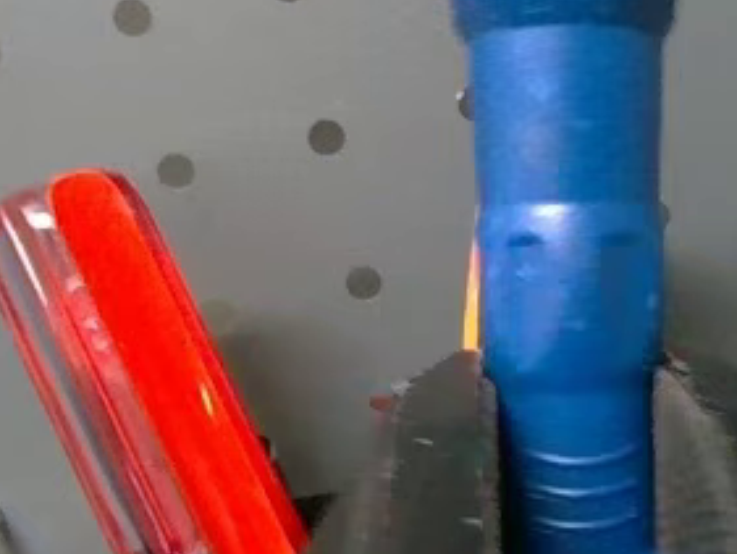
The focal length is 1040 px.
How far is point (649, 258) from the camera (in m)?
0.091
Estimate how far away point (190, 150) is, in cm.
19.9
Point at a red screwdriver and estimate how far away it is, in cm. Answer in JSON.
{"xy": [148, 366], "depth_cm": 14.3}
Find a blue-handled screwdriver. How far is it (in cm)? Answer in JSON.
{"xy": [557, 182], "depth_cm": 8.8}
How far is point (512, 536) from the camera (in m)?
0.091
